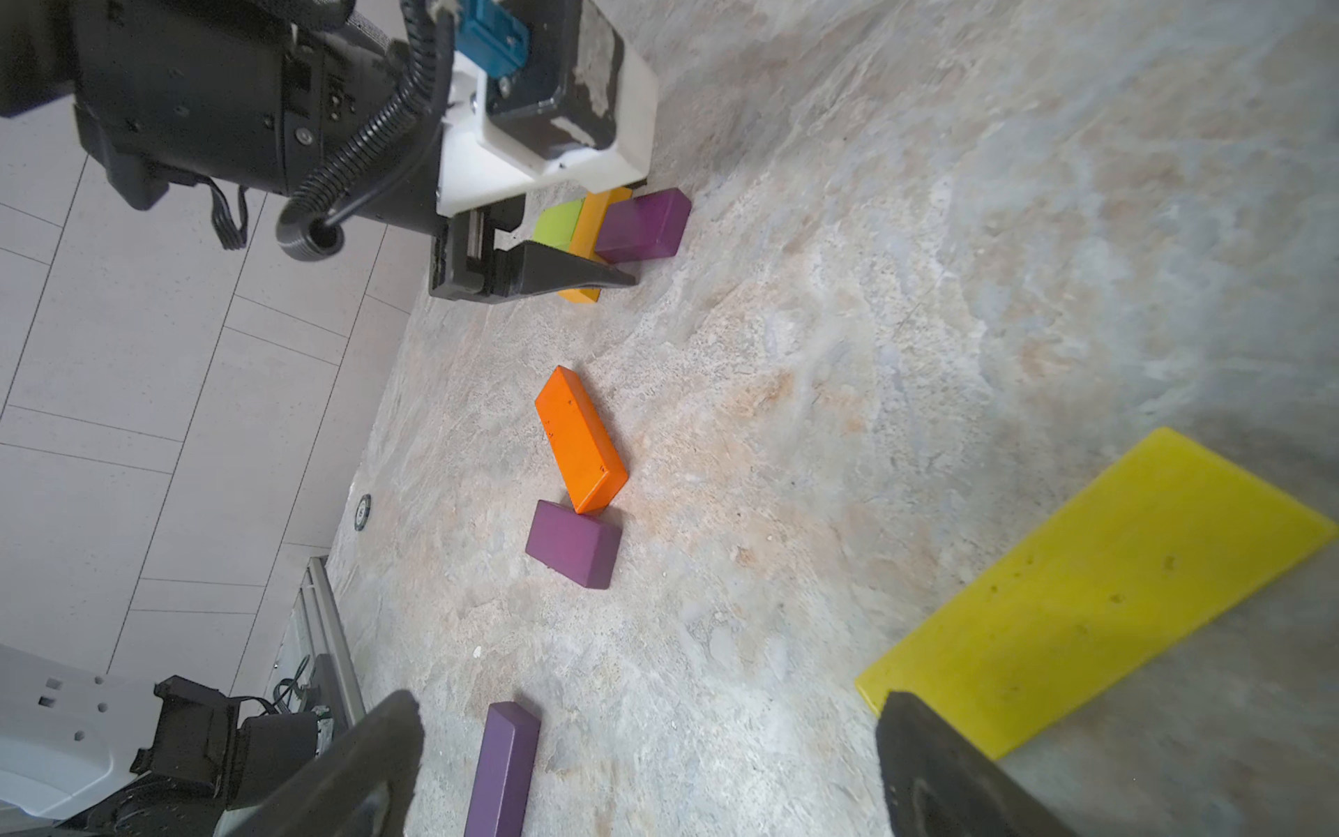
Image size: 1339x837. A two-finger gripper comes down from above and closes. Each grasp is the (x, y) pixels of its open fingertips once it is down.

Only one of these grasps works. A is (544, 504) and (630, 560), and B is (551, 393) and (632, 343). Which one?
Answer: A

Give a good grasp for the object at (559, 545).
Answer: [[547, 466], [641, 422]]

